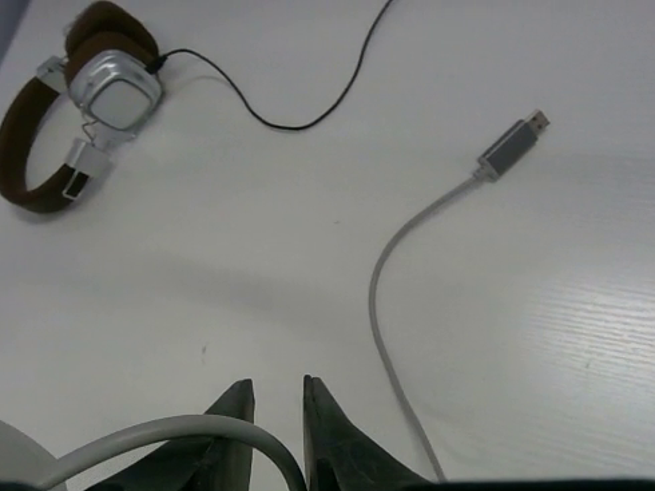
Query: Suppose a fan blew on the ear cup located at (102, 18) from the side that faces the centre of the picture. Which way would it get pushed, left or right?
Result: Left
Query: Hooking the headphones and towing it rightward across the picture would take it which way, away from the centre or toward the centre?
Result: Toward the centre
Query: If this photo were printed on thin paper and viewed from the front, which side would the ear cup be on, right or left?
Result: Left
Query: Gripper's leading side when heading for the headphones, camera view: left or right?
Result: Left
